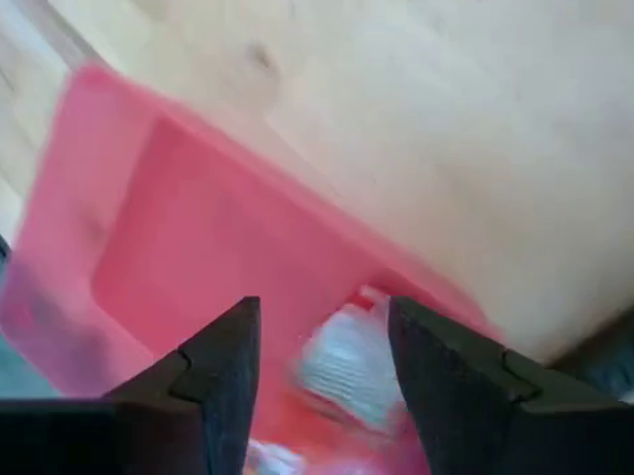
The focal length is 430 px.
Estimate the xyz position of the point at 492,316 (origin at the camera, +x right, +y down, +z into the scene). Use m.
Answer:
(0.091, 0.041, 0.230)

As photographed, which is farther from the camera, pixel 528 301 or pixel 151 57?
pixel 151 57

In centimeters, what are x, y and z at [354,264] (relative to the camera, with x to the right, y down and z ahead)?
(2.1, 1.6, 25.0)

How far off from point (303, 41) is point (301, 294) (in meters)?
0.15

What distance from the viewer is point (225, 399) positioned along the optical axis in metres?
0.07

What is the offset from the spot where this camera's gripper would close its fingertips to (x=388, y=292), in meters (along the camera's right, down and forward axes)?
(0.039, 0.012, 0.137)

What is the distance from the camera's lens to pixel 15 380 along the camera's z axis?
2.226 feet

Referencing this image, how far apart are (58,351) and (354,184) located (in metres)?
0.22

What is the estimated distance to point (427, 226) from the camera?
23.4 cm

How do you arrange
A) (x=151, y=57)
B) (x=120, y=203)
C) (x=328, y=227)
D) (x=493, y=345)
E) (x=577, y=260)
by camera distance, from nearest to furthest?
(x=493, y=345), (x=577, y=260), (x=328, y=227), (x=151, y=57), (x=120, y=203)

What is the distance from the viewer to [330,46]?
235mm

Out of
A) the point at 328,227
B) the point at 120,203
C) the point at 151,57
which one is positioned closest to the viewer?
the point at 328,227

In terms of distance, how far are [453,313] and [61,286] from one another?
271 millimetres

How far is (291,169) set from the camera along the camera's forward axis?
25.3 cm

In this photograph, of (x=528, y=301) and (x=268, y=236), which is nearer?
(x=528, y=301)

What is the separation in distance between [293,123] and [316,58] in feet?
0.12

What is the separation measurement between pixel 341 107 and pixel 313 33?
4.4cm

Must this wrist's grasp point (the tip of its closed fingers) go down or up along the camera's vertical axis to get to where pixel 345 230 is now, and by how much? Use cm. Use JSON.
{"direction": "up", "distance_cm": 2.3}

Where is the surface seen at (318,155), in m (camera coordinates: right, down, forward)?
(0.001, -0.048, 0.247)

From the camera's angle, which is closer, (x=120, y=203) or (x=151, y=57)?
(x=151, y=57)

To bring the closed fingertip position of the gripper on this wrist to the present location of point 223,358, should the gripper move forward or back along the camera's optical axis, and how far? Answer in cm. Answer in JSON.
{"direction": "back", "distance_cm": 4.0}

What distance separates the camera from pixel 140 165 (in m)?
0.29

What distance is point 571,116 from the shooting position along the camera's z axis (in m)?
0.20

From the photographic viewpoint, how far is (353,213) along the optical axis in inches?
9.66

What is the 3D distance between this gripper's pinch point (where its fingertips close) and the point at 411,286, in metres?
0.14

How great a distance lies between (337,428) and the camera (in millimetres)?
260

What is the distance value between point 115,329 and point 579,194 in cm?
31.0
